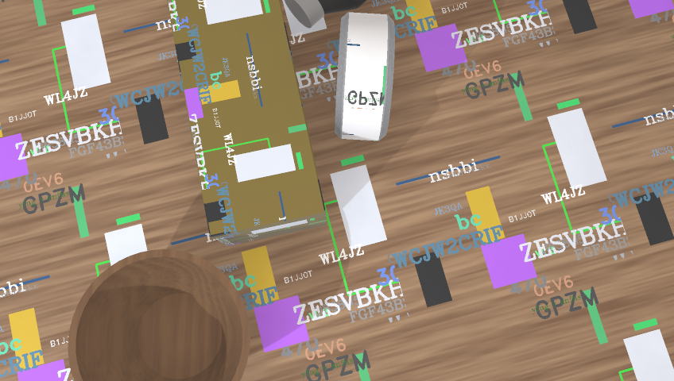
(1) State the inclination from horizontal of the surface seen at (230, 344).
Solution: around 63 degrees
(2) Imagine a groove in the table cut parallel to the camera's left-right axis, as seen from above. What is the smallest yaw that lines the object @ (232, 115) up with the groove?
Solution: around 78 degrees
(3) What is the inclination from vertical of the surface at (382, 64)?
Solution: around 80 degrees
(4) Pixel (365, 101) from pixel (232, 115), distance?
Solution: around 8 centimeters
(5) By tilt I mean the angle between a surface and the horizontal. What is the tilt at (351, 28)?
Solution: around 25 degrees
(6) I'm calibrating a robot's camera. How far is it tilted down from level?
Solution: around 80 degrees
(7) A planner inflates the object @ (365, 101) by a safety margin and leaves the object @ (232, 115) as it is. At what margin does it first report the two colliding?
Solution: around 2 centimeters
